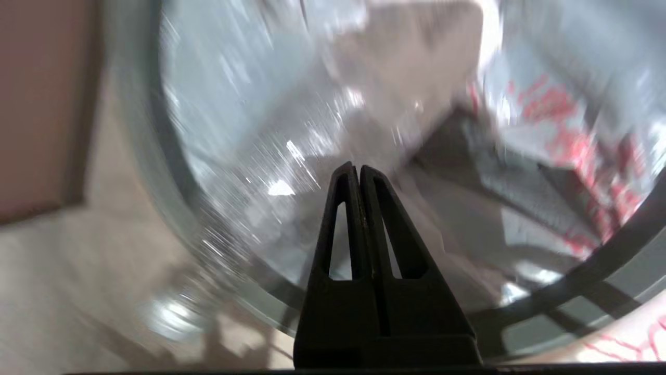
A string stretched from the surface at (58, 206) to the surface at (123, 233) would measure 0.100 metres.
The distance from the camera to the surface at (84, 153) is 0.527 metres.
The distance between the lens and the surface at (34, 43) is 0.402 metres.
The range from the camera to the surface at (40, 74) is 0.423 metres.
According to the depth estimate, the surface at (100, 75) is 0.493 metres from the camera.
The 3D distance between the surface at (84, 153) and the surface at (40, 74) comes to 0.140 metres.
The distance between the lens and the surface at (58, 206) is 0.525 metres.
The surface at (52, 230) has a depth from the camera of 0.596 metres.
